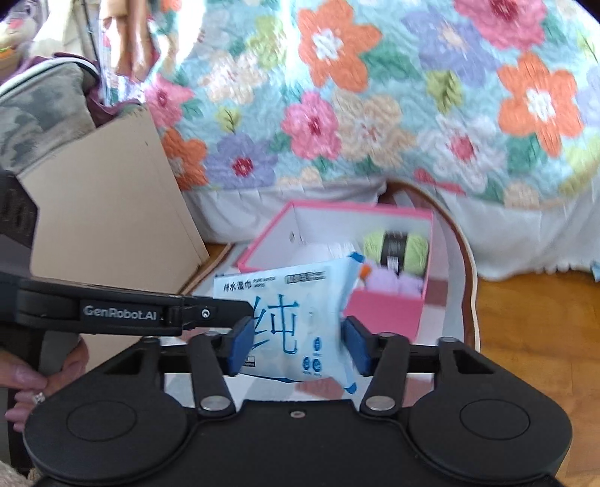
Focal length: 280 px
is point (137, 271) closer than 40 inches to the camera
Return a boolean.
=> True
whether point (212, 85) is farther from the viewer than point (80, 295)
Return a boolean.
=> True
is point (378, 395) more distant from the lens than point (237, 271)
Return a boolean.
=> False
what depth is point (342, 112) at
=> About 17.0 inches.
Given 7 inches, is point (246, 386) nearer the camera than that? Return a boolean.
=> False
